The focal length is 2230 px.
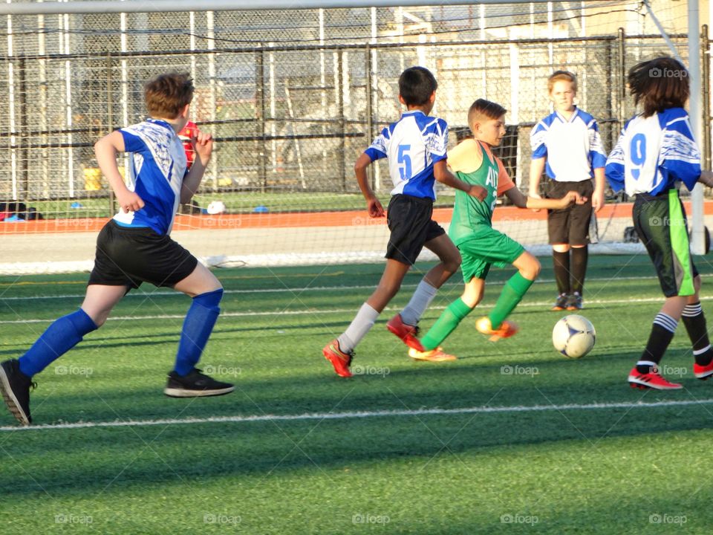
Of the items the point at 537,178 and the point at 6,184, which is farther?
the point at 6,184

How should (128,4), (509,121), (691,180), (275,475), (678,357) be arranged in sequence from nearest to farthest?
(275,475) → (691,180) → (678,357) → (128,4) → (509,121)

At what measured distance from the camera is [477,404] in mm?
11336

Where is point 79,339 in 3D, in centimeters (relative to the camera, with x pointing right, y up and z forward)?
(-136, -35, 1095)

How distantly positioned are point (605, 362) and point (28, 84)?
2529 cm

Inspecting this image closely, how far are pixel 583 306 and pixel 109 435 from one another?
8983 mm

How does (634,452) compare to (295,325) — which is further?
(295,325)

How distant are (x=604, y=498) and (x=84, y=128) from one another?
26.2m

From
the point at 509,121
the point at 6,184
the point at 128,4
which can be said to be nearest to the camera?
the point at 128,4

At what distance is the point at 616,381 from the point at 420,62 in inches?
1136

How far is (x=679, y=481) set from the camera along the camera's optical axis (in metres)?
8.50

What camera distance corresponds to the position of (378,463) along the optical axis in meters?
9.18

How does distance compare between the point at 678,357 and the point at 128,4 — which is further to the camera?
the point at 128,4

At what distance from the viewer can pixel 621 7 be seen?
33531mm

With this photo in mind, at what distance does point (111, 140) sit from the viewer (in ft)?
34.9

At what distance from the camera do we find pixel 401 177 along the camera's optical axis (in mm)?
13156

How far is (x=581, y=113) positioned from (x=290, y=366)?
515 cm

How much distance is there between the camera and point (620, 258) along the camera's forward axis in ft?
88.1

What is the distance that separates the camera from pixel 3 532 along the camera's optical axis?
7594 mm

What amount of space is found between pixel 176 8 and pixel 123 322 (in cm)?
462

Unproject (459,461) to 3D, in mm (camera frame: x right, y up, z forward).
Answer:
(424, -800, 9164)

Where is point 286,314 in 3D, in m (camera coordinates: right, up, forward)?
(-0.60, -0.40, 18.89)

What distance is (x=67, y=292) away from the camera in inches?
882
